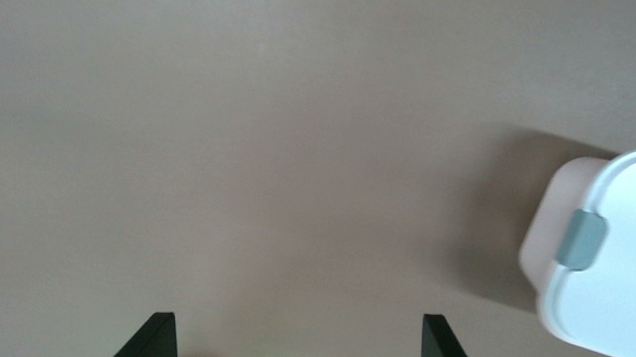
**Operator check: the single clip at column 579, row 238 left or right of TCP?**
right

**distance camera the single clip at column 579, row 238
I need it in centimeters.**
45.0 cm

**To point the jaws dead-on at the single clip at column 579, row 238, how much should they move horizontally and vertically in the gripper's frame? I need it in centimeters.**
28.5 cm to the right, 2.9 cm down

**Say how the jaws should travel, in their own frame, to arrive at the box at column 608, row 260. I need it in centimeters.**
32.5 cm to the right, 5.5 cm down, 29.4 cm forward

